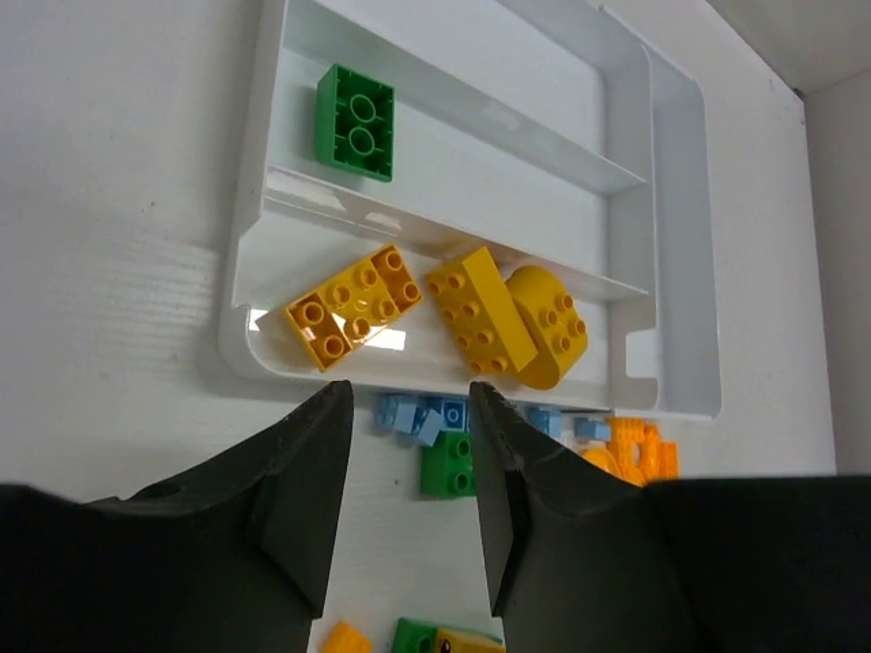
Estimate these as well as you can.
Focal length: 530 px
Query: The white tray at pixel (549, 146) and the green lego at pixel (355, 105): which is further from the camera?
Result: The white tray
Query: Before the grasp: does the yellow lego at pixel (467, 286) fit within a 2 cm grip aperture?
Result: No
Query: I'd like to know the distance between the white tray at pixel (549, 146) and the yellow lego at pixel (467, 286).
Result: Around 12.2 cm
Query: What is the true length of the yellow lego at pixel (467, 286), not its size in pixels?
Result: Around 6.3 cm
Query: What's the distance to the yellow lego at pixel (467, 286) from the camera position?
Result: Around 25.9 cm
